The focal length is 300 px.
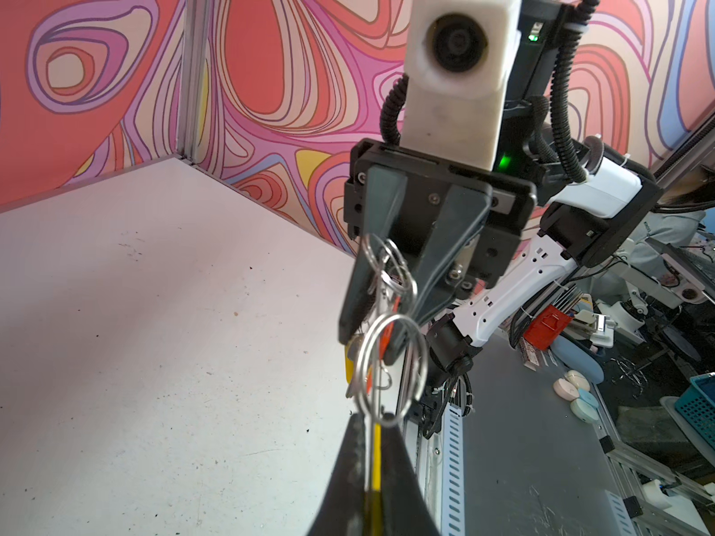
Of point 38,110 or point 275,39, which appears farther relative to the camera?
point 275,39

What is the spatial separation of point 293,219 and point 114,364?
545 millimetres

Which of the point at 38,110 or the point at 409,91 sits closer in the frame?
the point at 409,91

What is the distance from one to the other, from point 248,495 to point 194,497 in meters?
0.06

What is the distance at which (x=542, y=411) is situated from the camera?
66.3 cm

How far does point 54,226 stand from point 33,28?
0.908 ft

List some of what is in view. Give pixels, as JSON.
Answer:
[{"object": "ring", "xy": [389, 420]}]

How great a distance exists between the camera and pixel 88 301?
456 millimetres

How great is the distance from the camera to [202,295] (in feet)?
1.76

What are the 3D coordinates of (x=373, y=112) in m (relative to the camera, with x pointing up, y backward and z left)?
(0.330, -0.674, -0.039)

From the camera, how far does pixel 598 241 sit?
0.39 meters

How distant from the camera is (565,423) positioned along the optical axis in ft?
2.19

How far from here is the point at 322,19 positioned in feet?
2.02

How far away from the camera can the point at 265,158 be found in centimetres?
80.7

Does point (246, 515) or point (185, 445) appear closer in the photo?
point (246, 515)

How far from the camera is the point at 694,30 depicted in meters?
0.47

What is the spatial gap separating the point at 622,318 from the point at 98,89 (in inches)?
65.07

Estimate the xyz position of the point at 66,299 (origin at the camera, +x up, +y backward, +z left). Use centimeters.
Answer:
(-4.2, -44.6, 41.2)
